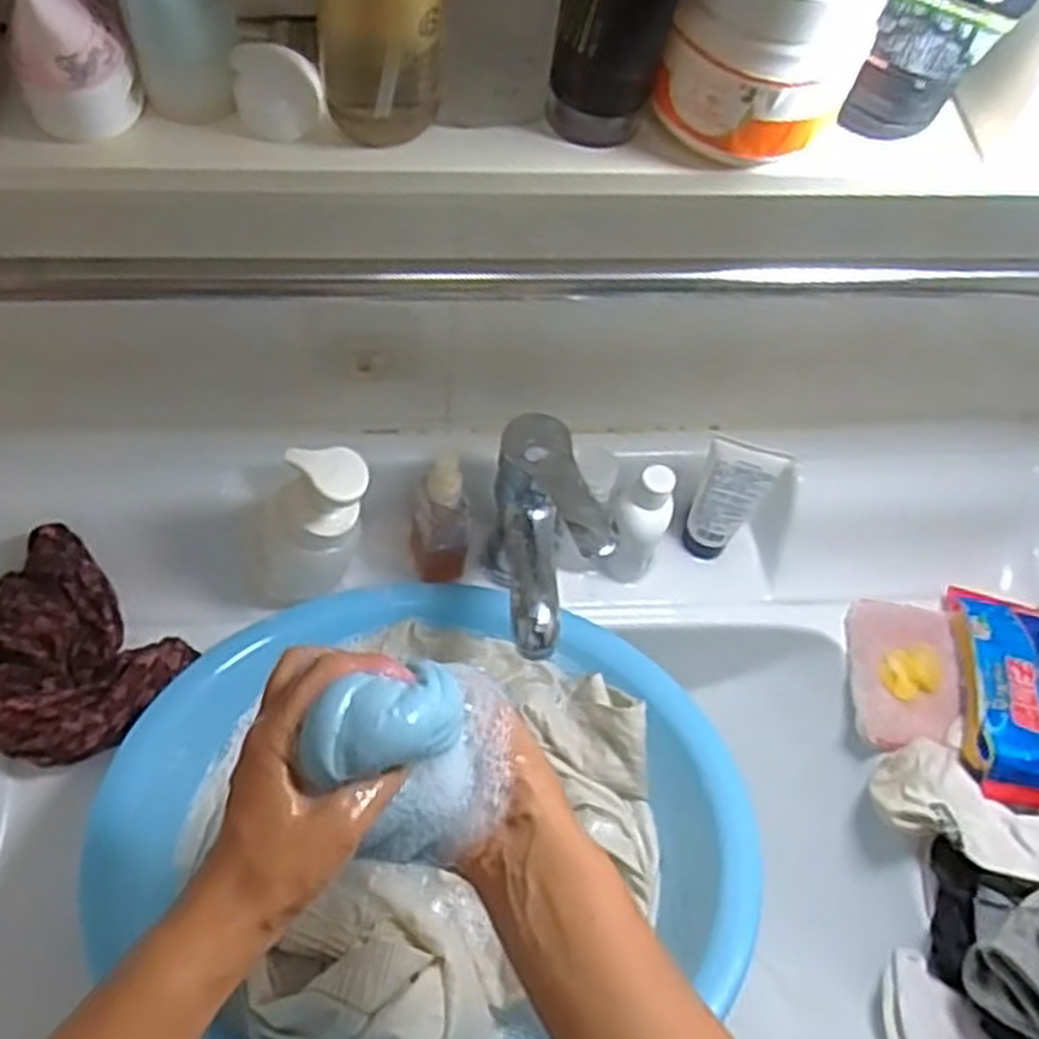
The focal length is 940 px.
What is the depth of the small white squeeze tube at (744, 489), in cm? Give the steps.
Endpoints: (745, 441), (707, 559)
Actual span ≈ 8.7 cm
Span in the image = √((745 - 707)² + (559 - 441)²) = 124 px
Distance = focal length · actual span / span in the image = 940 · 8.7 / 124 = 66.0 cm
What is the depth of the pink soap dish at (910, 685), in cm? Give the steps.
Endpoints: (889, 602), (889, 751)
Actual span ≈ 10.7 cm
Span in the image = 751 - 602 = 149 px
Distance = focal length · actual span / span in the image = 940 · 10.7 / 149 = 67.5 cm
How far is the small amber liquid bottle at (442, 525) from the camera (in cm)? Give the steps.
Endpoints: (440, 454), (440, 583)
Actual span ≈ 8.7 cm
Span in the image = 583 - 454 = 129 px
Distance = focal length · actual span / span in the image = 940 · 8.7 / 129 = 63.4 cm
